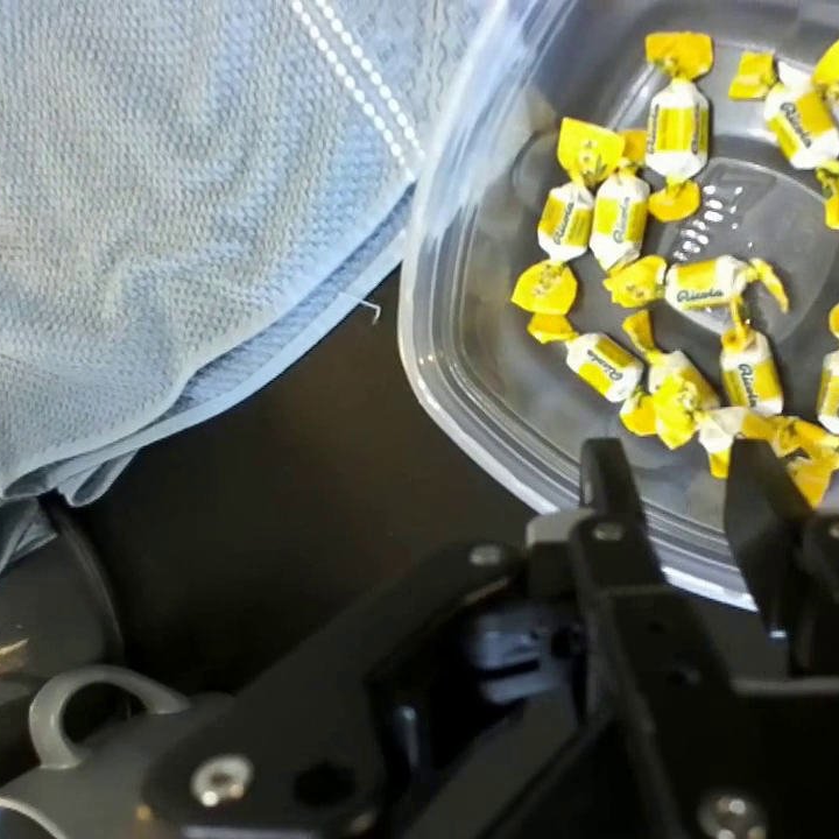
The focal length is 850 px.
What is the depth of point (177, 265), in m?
0.34
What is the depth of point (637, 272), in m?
0.27
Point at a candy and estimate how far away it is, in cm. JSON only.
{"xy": [681, 50], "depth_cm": 25.4}
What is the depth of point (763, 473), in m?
0.15
